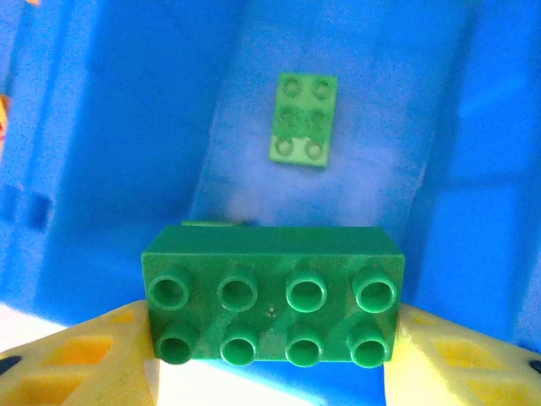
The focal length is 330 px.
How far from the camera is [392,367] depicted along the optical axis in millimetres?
81

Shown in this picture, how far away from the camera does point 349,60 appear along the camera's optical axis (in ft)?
0.63

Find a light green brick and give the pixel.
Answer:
[302, 118]

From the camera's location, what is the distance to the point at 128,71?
0.12m

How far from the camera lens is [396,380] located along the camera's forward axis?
0.256 feet

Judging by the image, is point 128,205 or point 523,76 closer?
point 523,76

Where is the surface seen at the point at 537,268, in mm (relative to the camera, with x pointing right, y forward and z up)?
(66, 81, -16)

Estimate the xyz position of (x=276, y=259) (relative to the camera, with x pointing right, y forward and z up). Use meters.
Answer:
(0.002, 0.078, -0.013)

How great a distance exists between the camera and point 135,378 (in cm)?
6.9

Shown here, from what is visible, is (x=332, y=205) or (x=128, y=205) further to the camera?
(x=332, y=205)

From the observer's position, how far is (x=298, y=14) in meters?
0.20

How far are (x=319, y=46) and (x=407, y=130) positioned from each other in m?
0.07

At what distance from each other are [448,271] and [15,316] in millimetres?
271

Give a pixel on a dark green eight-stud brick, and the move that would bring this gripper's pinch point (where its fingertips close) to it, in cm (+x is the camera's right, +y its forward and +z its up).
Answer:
(270, 305), offset (-0.1, -1.3, 0.9)

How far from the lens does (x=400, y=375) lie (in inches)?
2.98

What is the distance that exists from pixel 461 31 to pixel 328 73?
75 millimetres

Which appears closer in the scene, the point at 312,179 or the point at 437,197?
the point at 437,197

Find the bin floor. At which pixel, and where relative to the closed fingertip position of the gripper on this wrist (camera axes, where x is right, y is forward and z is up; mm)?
[241, 173], offset (-18, 108, 51)

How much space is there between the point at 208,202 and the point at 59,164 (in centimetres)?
10.8

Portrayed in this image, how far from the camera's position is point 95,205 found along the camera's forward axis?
0.12 meters
